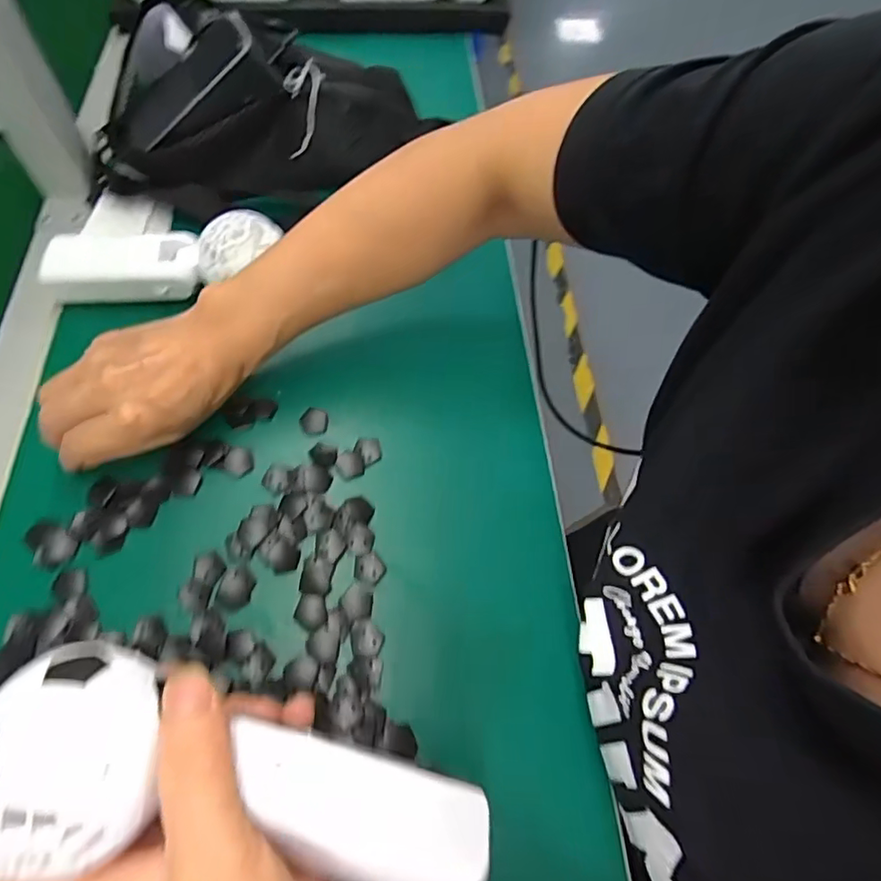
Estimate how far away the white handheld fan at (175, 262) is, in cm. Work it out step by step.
Opposite edges: (39, 269), (280, 238)
Actual size ≈ 17.6 cm
Size in pixels = √((280 - 39)² + (269 - 238)²) = 243 px
Focal length ≈ 560 px
Distance = focal length · actual size / size in pixels = 560 · 17.6 / 243 = 40.6 cm
